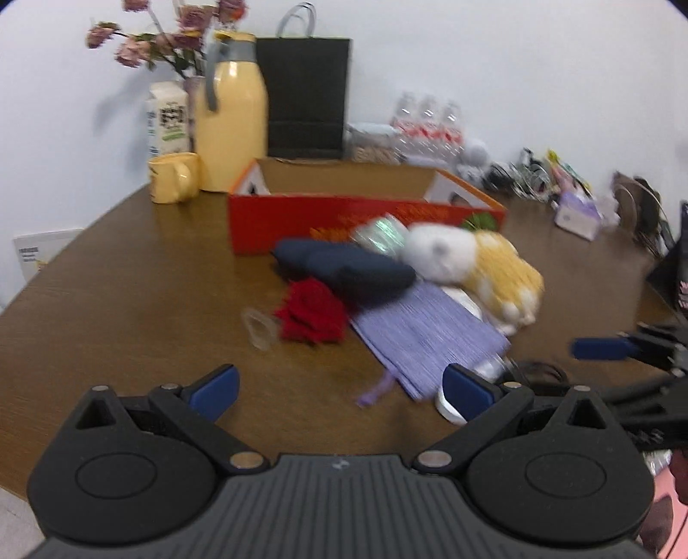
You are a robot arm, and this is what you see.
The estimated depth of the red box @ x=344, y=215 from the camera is 329 millimetres.
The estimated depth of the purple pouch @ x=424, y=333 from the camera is 230 millimetres.
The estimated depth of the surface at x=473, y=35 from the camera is 609 millimetres.
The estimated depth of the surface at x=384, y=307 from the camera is 253 millimetres.
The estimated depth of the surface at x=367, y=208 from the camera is 328 millimetres.
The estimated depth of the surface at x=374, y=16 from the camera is 579 millimetres.
